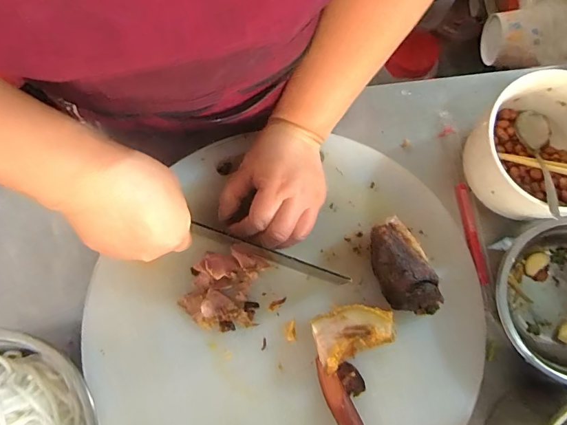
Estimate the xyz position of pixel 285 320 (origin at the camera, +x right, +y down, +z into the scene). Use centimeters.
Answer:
(0.3, 10.6, 39.1)

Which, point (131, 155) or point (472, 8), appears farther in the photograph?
point (472, 8)

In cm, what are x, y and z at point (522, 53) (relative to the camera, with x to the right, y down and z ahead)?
(46.5, -30.8, 74.3)

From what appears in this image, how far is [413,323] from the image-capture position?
387 mm

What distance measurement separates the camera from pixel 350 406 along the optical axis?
0.362 metres

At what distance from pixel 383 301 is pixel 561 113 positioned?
27.2 centimetres

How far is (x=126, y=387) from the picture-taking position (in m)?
0.384

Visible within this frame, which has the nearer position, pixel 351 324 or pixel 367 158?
pixel 351 324

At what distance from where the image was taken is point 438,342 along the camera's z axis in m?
0.380

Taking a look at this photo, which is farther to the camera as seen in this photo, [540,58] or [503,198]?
[540,58]

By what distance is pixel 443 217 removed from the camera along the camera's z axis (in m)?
0.415

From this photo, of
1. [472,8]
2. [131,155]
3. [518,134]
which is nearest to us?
[131,155]

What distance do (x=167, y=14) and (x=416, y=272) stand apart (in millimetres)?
287

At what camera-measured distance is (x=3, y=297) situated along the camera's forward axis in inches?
16.50

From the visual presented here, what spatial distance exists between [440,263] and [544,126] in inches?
7.44

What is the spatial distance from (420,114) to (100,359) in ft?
1.380

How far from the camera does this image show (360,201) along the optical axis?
1.363 feet

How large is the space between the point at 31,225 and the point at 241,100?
251mm

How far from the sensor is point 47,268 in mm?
414

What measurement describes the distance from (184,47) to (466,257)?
1.136ft

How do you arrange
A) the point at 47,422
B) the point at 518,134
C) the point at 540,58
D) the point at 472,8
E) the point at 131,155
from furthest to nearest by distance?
1. the point at 472,8
2. the point at 540,58
3. the point at 518,134
4. the point at 47,422
5. the point at 131,155

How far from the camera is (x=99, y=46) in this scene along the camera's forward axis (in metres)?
0.171

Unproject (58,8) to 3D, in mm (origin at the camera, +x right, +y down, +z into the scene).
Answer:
(-81, -74, 152)
